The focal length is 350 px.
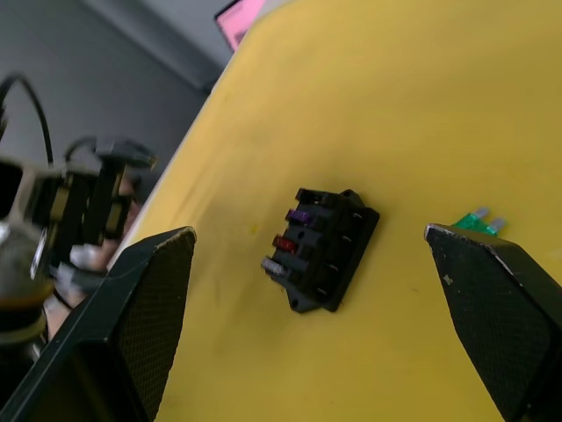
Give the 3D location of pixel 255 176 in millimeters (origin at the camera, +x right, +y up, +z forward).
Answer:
(-26, 31, 340)

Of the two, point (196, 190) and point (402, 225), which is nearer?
point (402, 225)

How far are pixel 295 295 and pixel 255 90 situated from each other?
329 mm

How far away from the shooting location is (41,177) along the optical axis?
22.4 cm

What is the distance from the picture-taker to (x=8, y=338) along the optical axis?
303mm

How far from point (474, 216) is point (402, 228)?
0.04m

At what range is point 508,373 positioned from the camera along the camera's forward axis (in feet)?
0.22

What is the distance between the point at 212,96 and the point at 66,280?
455 millimetres

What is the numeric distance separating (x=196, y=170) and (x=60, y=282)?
28.3cm

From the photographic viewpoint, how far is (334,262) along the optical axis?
19.0 centimetres

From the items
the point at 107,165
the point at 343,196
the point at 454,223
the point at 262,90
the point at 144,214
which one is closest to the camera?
the point at 454,223

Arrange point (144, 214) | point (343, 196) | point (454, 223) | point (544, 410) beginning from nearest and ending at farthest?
1. point (544, 410)
2. point (454, 223)
3. point (343, 196)
4. point (144, 214)

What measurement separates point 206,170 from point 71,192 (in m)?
0.23

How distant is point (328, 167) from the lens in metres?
0.26

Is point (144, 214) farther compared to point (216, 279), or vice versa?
point (144, 214)

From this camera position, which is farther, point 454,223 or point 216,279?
point 216,279

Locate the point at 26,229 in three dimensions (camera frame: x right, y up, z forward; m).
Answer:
(-0.172, -0.015, 0.227)

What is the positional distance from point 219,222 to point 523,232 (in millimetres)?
269

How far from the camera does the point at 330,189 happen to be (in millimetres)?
245

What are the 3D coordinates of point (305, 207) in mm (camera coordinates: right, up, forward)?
(14, 0, 210)

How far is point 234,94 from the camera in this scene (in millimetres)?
512

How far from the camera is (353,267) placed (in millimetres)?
194

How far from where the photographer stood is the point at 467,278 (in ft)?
0.27
